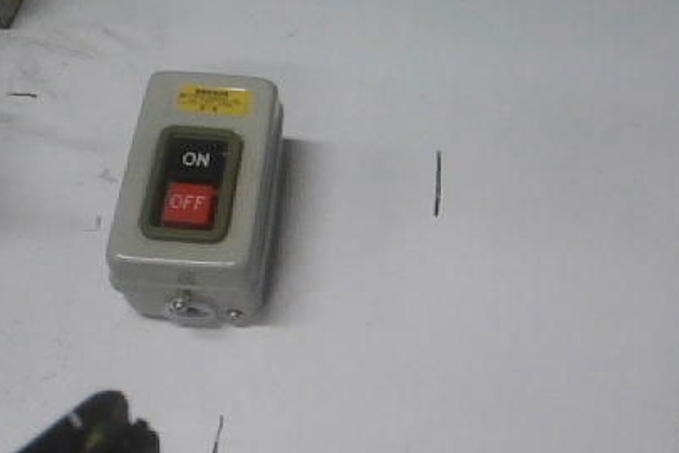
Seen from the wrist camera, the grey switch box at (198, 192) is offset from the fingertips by eighty-three millimetres to the left.
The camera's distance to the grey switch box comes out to three hundred twenty-two millimetres.
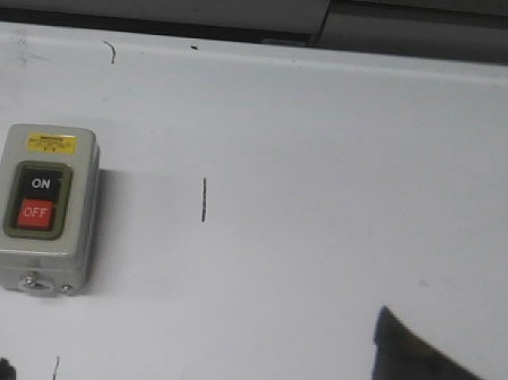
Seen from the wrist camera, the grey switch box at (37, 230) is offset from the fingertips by eighty-four millimetres to the left.
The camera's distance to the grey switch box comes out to three hundred fifteen millimetres.
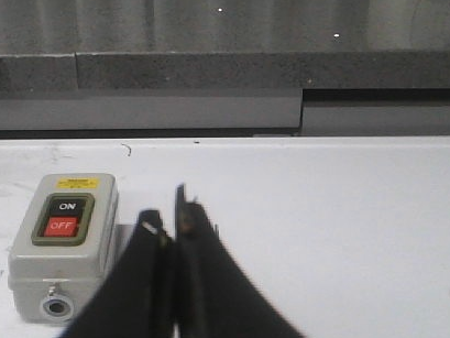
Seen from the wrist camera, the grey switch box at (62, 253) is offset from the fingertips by sixty-four millimetres to the left.
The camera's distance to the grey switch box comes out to three hundred twenty-one millimetres.
